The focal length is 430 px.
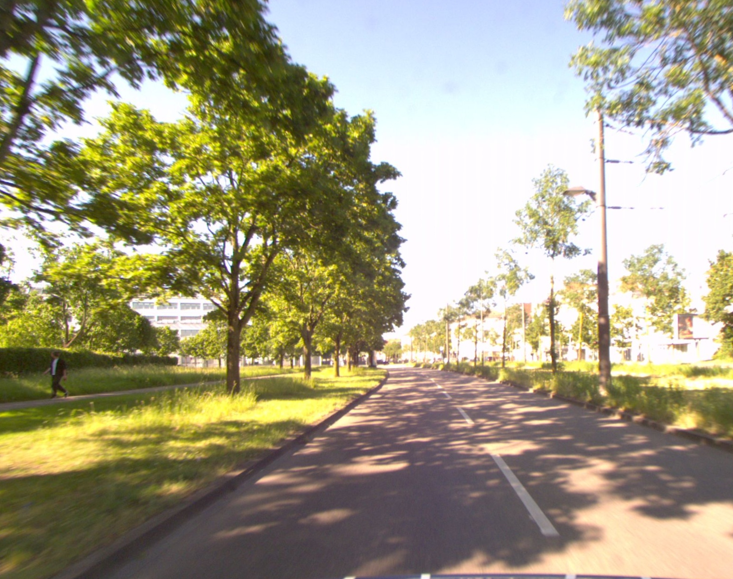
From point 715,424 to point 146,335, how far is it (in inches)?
2762

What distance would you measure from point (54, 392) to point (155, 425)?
9.61 meters

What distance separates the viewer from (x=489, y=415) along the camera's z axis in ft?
35.7

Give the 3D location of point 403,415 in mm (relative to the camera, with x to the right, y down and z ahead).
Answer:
(1115, 3524, 11680)

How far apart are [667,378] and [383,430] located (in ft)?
60.4

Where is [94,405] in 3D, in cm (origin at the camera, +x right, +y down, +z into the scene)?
(-840, 375, 1451)

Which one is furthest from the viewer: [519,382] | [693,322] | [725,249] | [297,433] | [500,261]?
[693,322]

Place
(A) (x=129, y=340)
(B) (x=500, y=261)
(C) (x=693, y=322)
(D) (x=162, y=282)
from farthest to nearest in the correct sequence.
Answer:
(A) (x=129, y=340) → (C) (x=693, y=322) → (B) (x=500, y=261) → (D) (x=162, y=282)

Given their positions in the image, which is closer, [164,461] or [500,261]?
[164,461]

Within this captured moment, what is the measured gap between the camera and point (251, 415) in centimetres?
1178

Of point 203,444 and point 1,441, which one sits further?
point 1,441

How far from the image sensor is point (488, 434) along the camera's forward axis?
822 centimetres

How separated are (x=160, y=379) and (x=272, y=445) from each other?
20.3 metres

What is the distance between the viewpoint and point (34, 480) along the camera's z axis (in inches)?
235

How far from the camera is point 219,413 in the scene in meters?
11.2

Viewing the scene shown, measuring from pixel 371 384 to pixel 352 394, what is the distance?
639 centimetres

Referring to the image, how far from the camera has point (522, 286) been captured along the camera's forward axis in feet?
87.5

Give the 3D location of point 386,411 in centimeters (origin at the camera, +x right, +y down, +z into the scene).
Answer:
(67, 370, 1270)

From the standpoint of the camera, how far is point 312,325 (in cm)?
2504

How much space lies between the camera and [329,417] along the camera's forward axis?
11.0m

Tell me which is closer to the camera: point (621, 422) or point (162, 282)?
point (621, 422)

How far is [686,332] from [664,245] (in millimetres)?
23846

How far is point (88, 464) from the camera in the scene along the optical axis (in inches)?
259
